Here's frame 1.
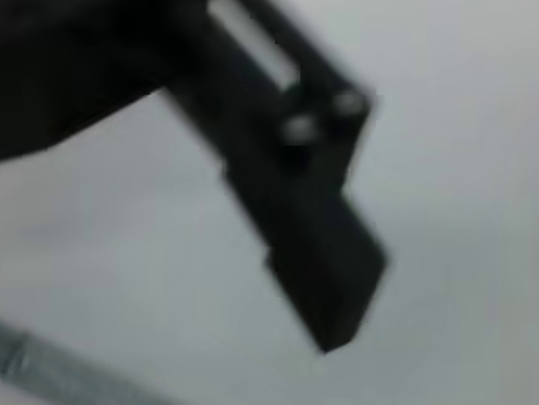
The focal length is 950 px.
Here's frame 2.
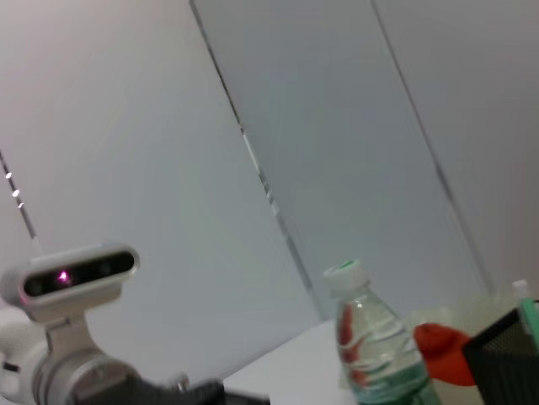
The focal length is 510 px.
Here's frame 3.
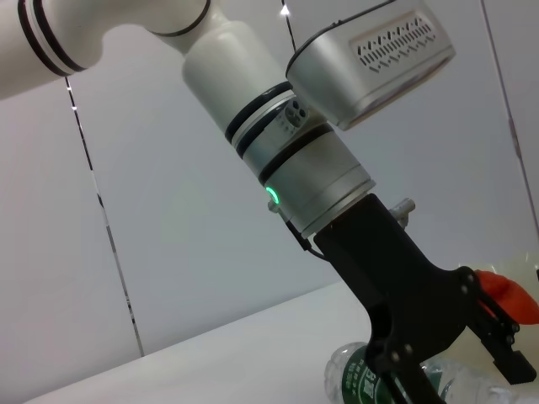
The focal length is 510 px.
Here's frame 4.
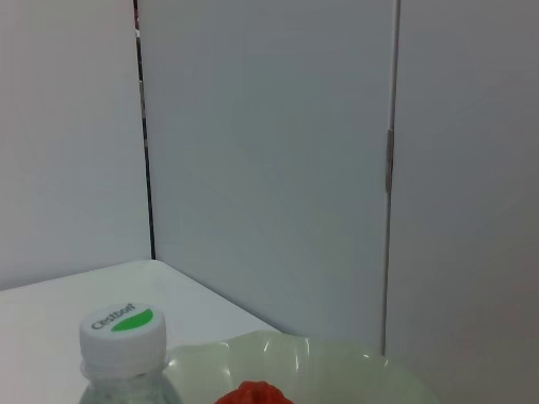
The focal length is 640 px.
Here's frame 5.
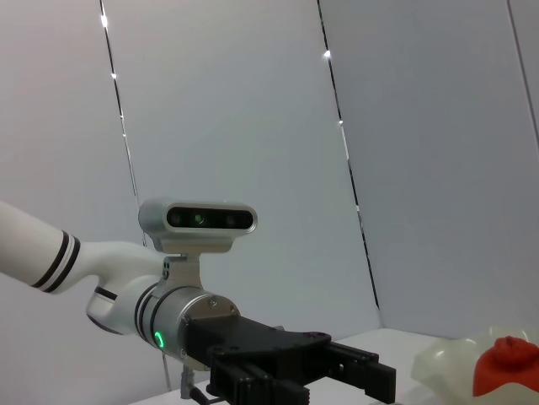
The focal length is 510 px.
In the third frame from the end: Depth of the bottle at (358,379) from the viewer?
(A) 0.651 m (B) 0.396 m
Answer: (B)
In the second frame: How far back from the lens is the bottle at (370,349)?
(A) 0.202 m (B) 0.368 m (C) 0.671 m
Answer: (B)
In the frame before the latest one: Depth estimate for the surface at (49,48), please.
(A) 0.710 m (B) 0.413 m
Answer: (A)
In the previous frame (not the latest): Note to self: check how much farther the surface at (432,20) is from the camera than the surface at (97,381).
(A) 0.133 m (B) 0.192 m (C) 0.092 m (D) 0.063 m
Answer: (B)
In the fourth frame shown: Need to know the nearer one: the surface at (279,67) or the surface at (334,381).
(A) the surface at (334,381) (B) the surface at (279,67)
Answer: (A)
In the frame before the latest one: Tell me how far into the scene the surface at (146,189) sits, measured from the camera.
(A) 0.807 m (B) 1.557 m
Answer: (A)
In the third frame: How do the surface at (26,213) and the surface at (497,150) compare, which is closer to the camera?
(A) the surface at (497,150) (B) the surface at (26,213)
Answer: (A)
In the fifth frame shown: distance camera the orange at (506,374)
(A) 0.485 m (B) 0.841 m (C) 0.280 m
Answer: (A)
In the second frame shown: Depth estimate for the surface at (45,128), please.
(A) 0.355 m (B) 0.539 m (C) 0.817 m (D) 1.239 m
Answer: (C)
